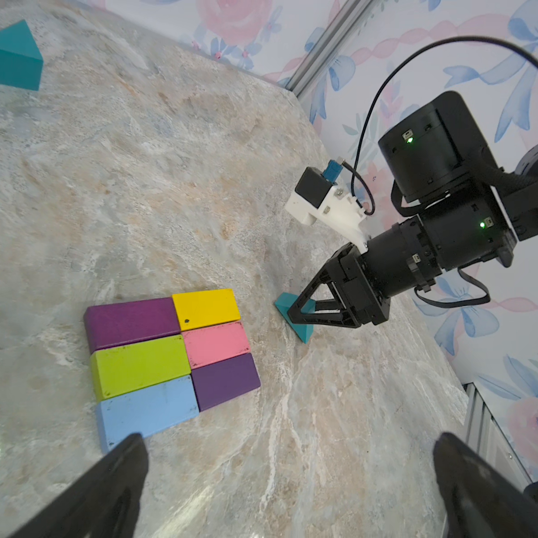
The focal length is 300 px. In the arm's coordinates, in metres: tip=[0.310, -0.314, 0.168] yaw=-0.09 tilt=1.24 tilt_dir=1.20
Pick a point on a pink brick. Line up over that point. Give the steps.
Pink brick: pixel (216, 342)
Spot straight below the gripper: (136, 487)
Error right in the picture ≈ 0.030 m
Error up in the picture ≈ 0.097 m
Picture right, in the arm's axes = (cos(yaw), sin(yaw)) = (cos(-0.09), sin(-0.09)) = (0.996, -0.090)
Picture up, in the arm's axes = (-sin(yaw), cos(yaw)) = (0.090, 0.996)
Move = error right × picture right + error up × picture up = 0.030 × (0.996, -0.090) + 0.097 × (0.090, 0.996) = (0.039, 0.094) m
New position = tip + move = (0.310, -0.314) + (0.039, 0.094) = (0.349, -0.220) m
Length of the move = √(0.039² + 0.094²) = 0.102 m
Lined up before moving (within 0.02 m)? 0.102 ≥ 0.02, so no
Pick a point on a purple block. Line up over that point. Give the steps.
Purple block: pixel (223, 379)
Spot straight below the gripper: (136, 487)
Error right in the picture ≈ 0.042 m
Error up in the picture ≈ 0.070 m
Picture right, in the arm's axes = (cos(yaw), sin(yaw)) = (cos(-0.09), sin(-0.09)) = (0.996, -0.090)
Picture up, in the arm's axes = (-sin(yaw), cos(yaw)) = (0.090, 0.996)
Move = error right × picture right + error up × picture up = 0.042 × (0.996, -0.090) + 0.070 × (0.090, 0.996) = (0.048, 0.066) m
New position = tip + move = (0.310, -0.314) + (0.048, 0.066) = (0.358, -0.248) m
Length of the move = √(0.048² + 0.066²) = 0.082 m
Lined up before moving (within 0.02 m)? 0.082 ≥ 0.02, so no
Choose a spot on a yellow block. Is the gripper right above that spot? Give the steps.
Yellow block: pixel (133, 366)
Spot straight below the gripper: (136, 487)
Error right in the picture ≈ -0.027 m
Error up in the picture ≈ 0.062 m
Picture right, in the arm's axes = (cos(yaw), sin(yaw)) = (cos(-0.09), sin(-0.09)) = (0.996, -0.090)
Picture up, in the arm's axes = (-sin(yaw), cos(yaw)) = (0.090, 0.996)
Move = error right × picture right + error up × picture up = -0.027 × (0.996, -0.090) + 0.062 × (0.090, 0.996) = (-0.021, 0.064) m
New position = tip + move = (0.310, -0.314) + (-0.021, 0.064) = (0.289, -0.250) m
Length of the move = √((-0.021)² + 0.064²) = 0.067 m
Lined up (within 0.02 m)? 0.067 ≥ 0.02, so no
